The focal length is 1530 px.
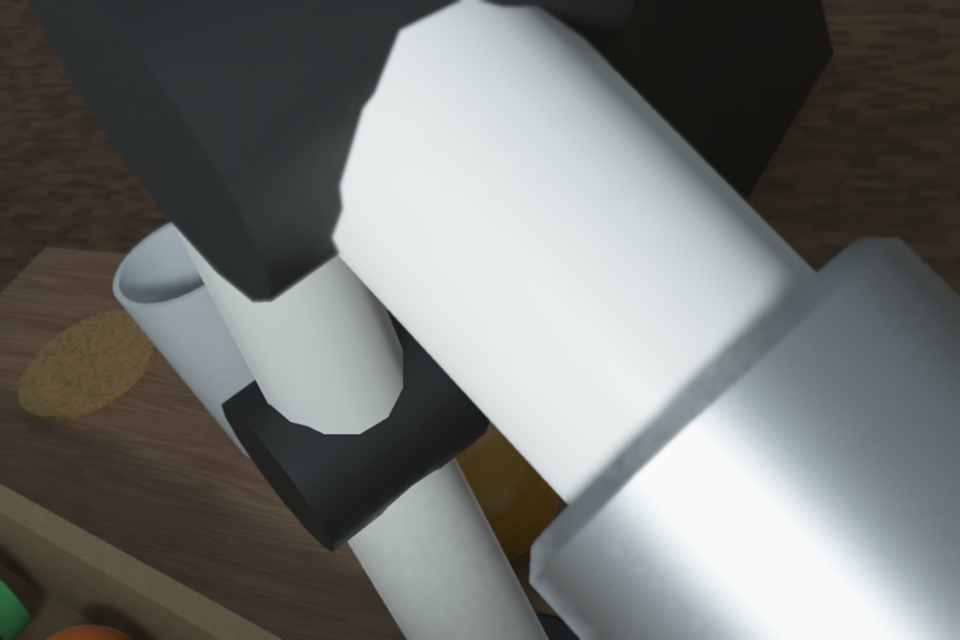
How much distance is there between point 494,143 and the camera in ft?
0.576

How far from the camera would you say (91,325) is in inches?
34.74

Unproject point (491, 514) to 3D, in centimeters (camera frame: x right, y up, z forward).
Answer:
(0.4, -7.6, 59.5)

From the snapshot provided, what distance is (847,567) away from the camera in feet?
0.511

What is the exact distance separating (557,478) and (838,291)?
0.135 ft

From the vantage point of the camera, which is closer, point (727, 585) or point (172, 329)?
point (727, 585)

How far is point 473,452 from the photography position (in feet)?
1.963

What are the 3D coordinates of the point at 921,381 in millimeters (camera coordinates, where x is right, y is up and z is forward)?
(47, -7, 162)

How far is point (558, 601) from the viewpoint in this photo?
0.178 meters

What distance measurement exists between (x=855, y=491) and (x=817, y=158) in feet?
7.483

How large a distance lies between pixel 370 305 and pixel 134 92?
228 millimetres

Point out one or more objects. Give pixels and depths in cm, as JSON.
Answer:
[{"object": "coaster", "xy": [86, 367], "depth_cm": 85.1}]

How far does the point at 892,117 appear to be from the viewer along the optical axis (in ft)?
7.812

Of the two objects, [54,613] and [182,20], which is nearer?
[182,20]

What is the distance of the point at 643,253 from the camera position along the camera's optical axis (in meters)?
0.173

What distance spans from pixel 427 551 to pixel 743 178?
6.337ft

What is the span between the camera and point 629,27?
6.614ft

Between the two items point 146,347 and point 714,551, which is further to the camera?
point 146,347
